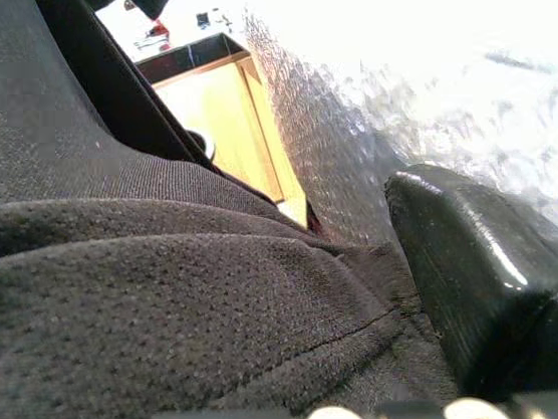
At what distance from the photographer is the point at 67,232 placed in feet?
0.214

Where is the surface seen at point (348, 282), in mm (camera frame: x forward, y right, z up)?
(94, 16, -17)

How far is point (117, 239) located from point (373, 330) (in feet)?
0.184

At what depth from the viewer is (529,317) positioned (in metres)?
0.058

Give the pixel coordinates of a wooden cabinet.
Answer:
[224, 117]

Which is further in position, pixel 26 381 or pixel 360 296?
pixel 360 296

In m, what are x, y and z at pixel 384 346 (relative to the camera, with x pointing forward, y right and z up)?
(0.087, 0.023, -0.029)

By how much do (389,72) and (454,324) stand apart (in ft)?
0.201

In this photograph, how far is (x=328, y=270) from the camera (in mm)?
91

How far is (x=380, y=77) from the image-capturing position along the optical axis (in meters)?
0.103

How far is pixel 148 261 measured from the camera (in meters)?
0.062

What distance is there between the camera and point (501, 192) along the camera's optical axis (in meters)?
0.077

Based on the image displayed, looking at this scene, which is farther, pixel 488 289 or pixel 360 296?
pixel 360 296

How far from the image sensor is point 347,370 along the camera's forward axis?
7.6cm

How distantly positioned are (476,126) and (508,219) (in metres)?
0.026

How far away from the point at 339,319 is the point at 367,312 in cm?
1.0

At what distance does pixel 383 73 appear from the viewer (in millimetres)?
101
